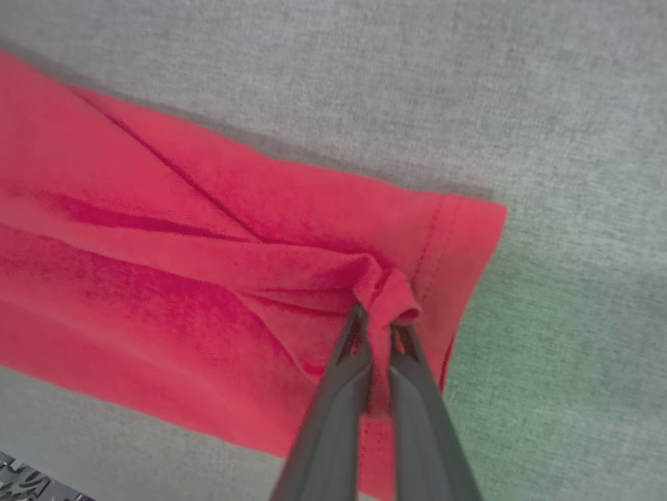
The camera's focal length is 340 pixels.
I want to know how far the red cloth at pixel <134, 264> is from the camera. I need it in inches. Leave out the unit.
5.4
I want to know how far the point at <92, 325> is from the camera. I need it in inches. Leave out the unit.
5.6
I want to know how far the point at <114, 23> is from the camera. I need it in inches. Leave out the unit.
5.4
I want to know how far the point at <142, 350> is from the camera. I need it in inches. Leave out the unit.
5.5
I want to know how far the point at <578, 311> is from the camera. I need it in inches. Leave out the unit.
4.0
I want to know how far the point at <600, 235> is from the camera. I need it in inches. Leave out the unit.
3.8
